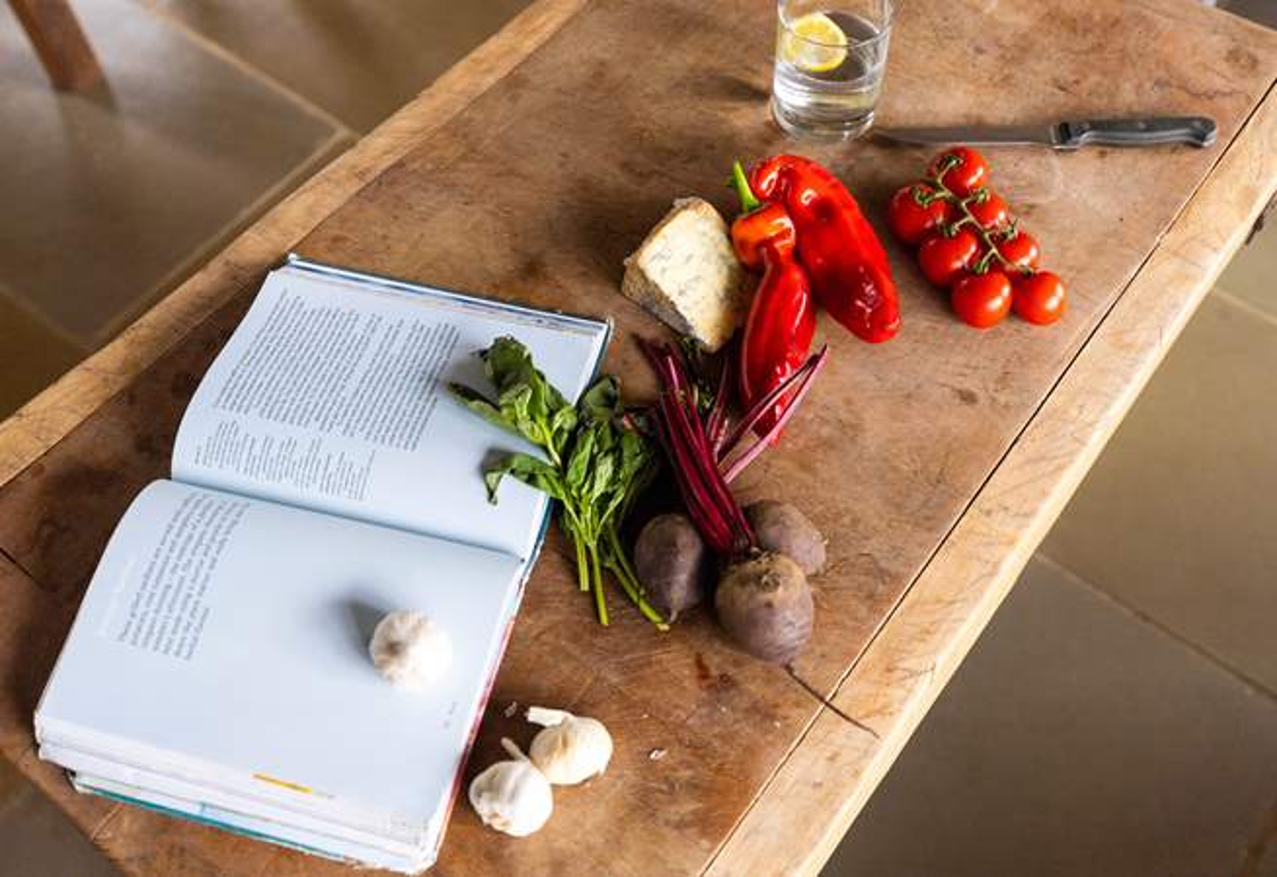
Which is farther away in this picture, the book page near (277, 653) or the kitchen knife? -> the kitchen knife
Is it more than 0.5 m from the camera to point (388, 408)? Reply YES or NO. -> YES
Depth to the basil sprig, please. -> 1.107 m
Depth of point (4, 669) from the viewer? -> 1.110 m
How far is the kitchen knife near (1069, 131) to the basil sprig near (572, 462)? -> 0.461 m
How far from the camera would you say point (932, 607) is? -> 1.120 m
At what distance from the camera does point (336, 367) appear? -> 1.175 m
